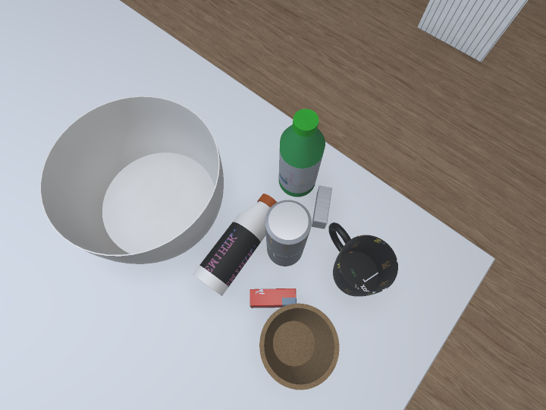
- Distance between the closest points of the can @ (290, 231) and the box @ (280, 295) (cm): 3
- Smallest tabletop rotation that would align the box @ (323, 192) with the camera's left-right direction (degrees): 79
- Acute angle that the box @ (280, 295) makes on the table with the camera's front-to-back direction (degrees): 89
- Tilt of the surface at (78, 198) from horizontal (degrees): 77
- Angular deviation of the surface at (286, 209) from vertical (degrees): 90
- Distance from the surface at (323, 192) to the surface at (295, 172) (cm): 7
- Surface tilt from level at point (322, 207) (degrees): 0
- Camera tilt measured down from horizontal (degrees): 69
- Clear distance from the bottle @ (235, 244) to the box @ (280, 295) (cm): 3
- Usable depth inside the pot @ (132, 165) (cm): 11
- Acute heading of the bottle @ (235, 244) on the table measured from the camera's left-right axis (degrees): 55
